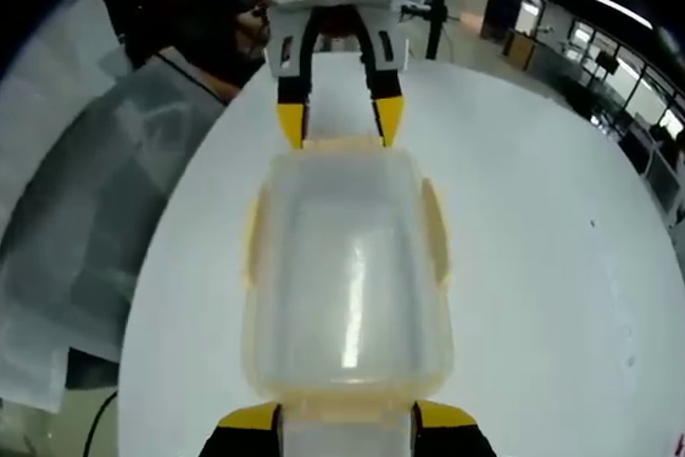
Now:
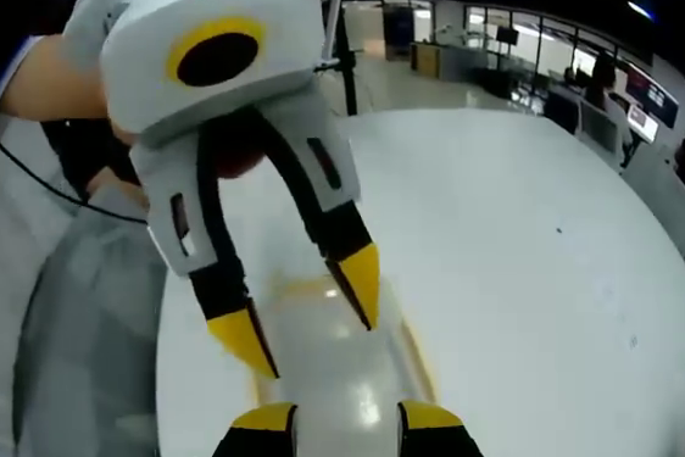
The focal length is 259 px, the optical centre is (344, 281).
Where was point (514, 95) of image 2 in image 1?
[595, 119]
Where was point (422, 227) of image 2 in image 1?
[465, 161]
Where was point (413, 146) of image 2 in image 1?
[479, 101]
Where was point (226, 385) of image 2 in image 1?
[224, 238]
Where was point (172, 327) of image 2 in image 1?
[193, 181]
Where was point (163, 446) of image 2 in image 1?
[140, 290]
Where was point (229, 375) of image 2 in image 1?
[231, 229]
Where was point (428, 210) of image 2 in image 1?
[475, 151]
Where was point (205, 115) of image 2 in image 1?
moved
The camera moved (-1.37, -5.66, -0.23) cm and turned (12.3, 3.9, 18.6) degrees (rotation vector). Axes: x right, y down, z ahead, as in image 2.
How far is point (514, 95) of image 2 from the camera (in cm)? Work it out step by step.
Match in image 1: (595, 119)
Lens distortion: too large to triangulate
Depth ~ 280.4 cm
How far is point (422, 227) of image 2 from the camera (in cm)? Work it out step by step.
Match in image 1: (465, 161)
Lens distortion: too large to triangulate
Depth ~ 31.3 cm
